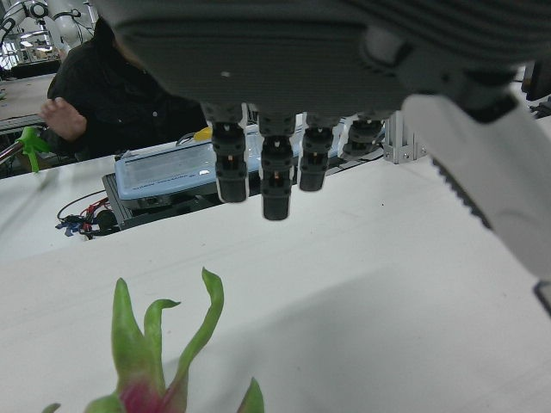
Operator: Tell me the distance from the viewpoint to the point at [280, 20]. No need to be exact.
Robot: 3 inches
Operator: How far off is the leaves at [141, 358] from whoever took this picture? No need to be exact.
Robot: 9 inches
Operator: Can you measure the point at [447, 14] to the leaves at [141, 358]? No need to be exact.
Robot: 9 inches
Operator: So how far away from us is the point at [75, 85] in this picture? No need to be exact.
Robot: 45 inches
Operator: What's the camera depth reading for the point at [108, 360]? No need to be exact.
Robot: 12 inches
Operator: What's the z-distance of the point at [244, 197] from the camera? No need to be exact.
Robot: 8 inches
Operator: Tell me by how much the point at [145, 94] is farther from the camera than the point at [467, 386]. No need to be exact.
Robot: 38 inches
